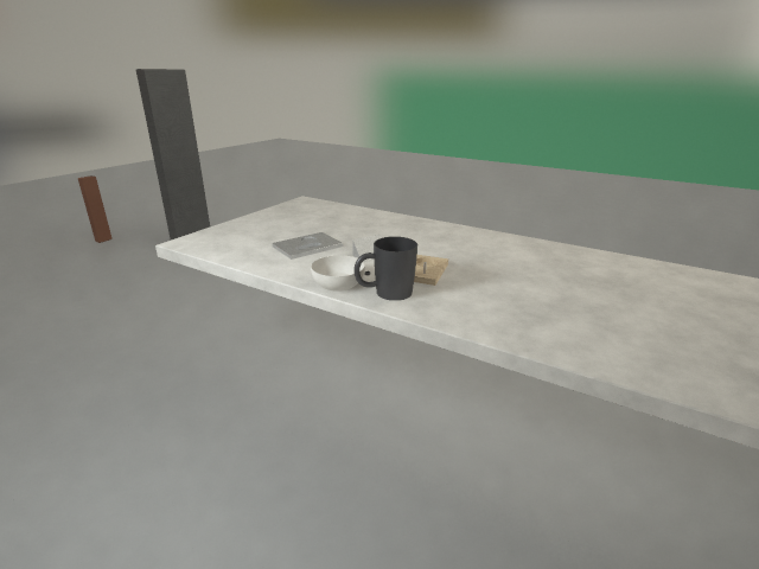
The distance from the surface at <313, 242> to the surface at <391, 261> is 317 mm.
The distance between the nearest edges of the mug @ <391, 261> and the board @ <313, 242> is 211 mm.
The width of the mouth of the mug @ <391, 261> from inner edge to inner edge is 71 mm.
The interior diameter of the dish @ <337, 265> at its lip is 95 mm.
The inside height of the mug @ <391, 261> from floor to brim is 89 mm.
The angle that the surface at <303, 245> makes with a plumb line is 85 deg.
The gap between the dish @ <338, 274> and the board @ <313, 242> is 107 mm.
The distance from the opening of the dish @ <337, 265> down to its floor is 32 mm.
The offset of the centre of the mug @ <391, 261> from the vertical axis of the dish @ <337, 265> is 109 mm.
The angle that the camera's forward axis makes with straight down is 64 deg.
